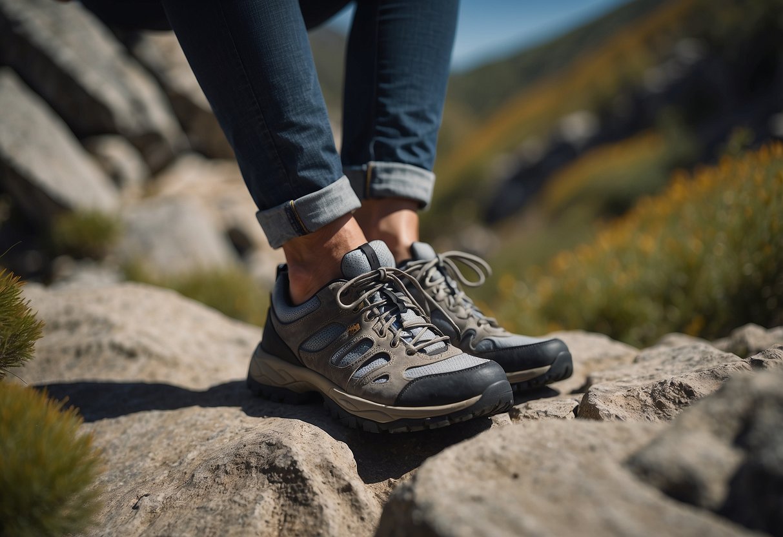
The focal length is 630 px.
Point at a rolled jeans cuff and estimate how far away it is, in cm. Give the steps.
Location: (308, 212)
Edges: (264, 231), (355, 193)
Size in the image = sqrt((355 - 264)^2 + (231 - 193)^2) = 99 px
True size: about 10.0 cm
Distance = focal length * true size / size in the image = 630 * 10.0 / 99 = 63.6 cm
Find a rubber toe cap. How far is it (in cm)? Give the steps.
Location: (451, 386)
Edges: (396, 400), (505, 372)
Size in the image = sqrt((505 - 396)^2 + (400 - 372)^2) = 113 px
True size: about 10.6 cm
Distance = focal length * true size / size in the image = 630 * 10.6 / 113 = 59.1 cm
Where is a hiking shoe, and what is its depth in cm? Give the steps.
Location: (372, 353)
Edges: (268, 318), (513, 400)
Size in the image = sqrt((513 - 268)^2 + (400 - 318)^2) = 258 px
True size: about 26.5 cm
Distance = focal length * true size / size in the image = 630 * 26.5 / 258 = 64.7 cm
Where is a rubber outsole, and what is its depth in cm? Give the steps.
Location: (477, 408)
Edges: (250, 390), (506, 411)
Size in the image = sqrt((506 - 250)^2 + (411 - 390)^2) = 257 px
True size: about 24.7 cm
Distance = focal length * true size / size in the image = 630 * 24.7 / 257 = 60.5 cm
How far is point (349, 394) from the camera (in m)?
0.630
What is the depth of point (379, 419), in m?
0.608
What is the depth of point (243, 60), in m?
0.613
